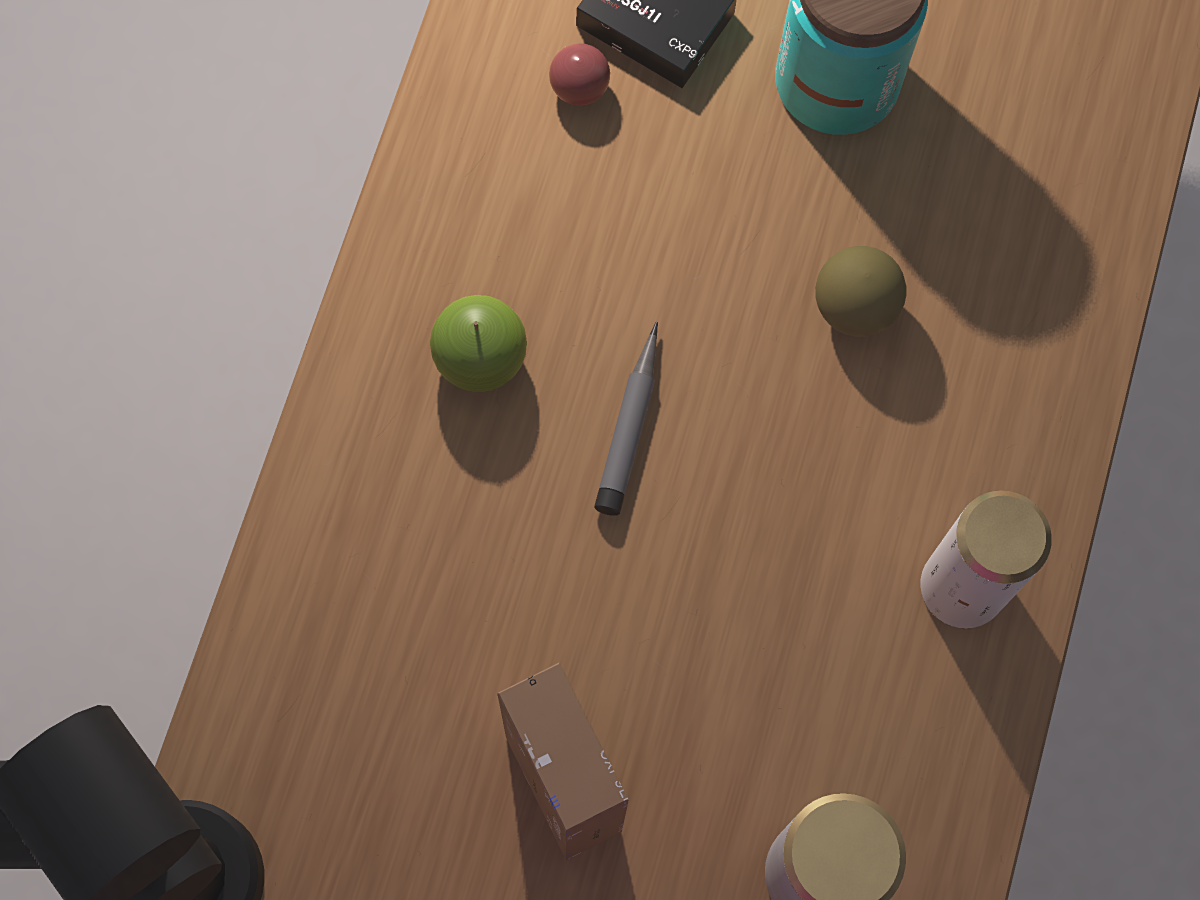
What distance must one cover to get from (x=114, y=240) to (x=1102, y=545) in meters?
1.017

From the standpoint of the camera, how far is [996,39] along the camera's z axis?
1398mm

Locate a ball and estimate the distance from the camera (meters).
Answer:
(860,291), 1.288 meters

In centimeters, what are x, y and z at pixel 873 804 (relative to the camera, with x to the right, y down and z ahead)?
(14.8, 19.2, 113.6)

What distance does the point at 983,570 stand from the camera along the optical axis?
1.160 metres

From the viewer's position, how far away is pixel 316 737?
1261mm

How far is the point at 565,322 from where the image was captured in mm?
1338

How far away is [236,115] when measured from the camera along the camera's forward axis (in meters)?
2.138

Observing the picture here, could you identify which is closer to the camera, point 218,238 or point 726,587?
point 726,587

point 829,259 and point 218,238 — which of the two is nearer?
point 829,259

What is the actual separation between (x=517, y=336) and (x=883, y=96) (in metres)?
0.280

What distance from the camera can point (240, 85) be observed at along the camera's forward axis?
214.7 cm

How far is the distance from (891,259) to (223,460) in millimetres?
921

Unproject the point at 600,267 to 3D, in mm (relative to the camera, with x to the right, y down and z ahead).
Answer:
(0, -117, 1349)

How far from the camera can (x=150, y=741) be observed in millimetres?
1958

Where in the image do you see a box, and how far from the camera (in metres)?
[563, 761], 1.100 metres

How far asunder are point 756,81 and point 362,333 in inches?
12.20

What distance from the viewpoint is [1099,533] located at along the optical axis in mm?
2027

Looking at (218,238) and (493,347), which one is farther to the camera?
(218,238)
